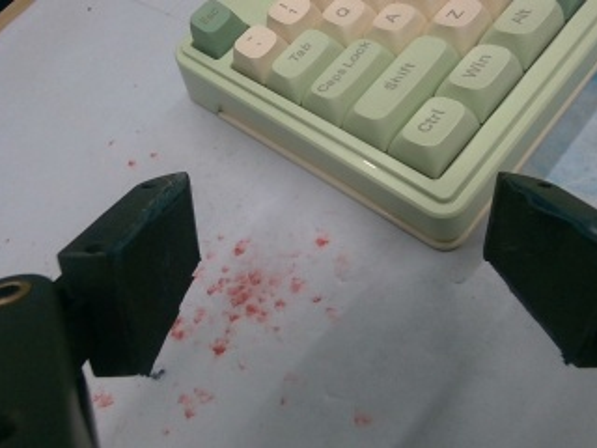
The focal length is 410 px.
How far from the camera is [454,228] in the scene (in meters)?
0.12

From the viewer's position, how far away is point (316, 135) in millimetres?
135

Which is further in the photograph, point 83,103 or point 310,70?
point 83,103

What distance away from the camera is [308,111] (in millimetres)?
139

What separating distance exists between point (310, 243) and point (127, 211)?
0.07 meters

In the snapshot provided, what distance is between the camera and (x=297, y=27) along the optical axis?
15.0 centimetres

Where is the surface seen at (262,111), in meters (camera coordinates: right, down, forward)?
(-0.013, -0.041, 0.148)

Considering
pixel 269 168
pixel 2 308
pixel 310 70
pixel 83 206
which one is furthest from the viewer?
pixel 83 206

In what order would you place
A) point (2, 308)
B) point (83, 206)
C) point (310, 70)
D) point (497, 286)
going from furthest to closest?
point (83, 206) → point (310, 70) → point (497, 286) → point (2, 308)

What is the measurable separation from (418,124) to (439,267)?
44 mm

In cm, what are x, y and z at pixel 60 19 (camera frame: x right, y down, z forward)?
(-17.1, -14.8, 29.8)

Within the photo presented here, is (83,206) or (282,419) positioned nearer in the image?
(282,419)

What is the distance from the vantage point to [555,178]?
12.4 cm

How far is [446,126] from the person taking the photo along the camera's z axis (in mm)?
113

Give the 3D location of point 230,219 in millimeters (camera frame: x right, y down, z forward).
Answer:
(-27, -2, 162)

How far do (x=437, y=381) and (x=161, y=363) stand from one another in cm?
9.2

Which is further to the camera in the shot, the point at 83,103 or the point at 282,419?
the point at 83,103

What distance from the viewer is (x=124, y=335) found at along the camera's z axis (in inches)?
2.97

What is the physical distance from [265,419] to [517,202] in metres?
0.09

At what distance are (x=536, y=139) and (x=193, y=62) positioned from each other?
13.4 centimetres

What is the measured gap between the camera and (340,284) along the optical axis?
5.24 inches

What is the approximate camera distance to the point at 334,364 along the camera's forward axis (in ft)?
0.40
